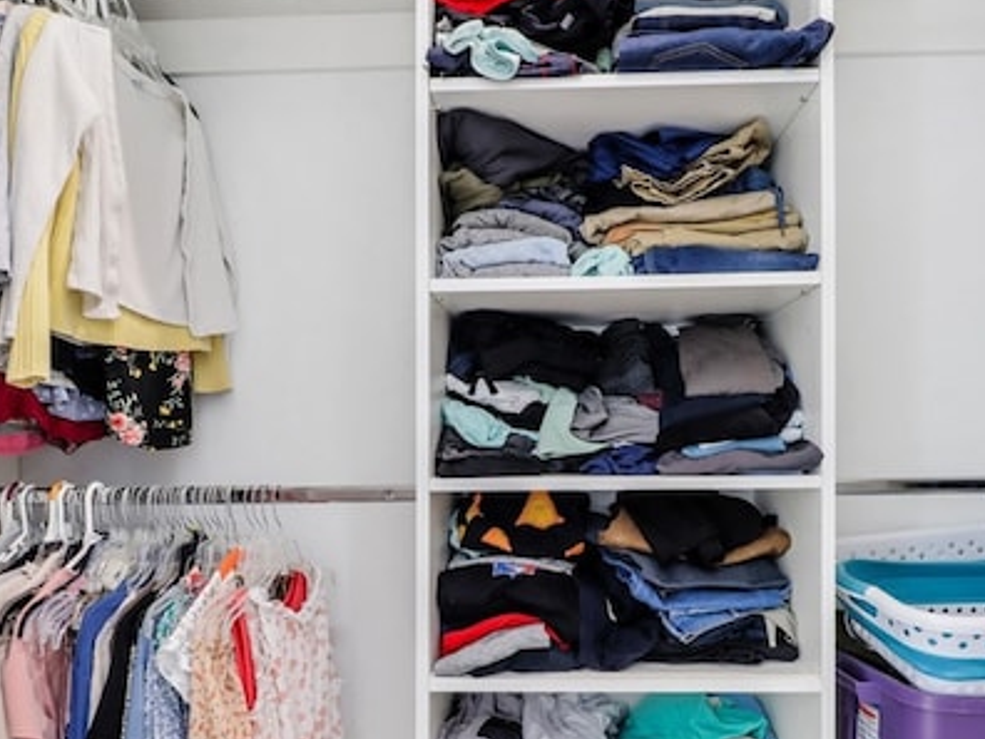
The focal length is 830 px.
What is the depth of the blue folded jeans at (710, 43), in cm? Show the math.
Opposite edges: (612, 57), (829, 42)
Physical size ≈ 33.2 cm
Size in the image = √((829 - 612)² + (57 - 42)²) = 218 px
Depth = focal length × physical size / size in the image = 830 × 33.2 / 218 = 126.4 cm
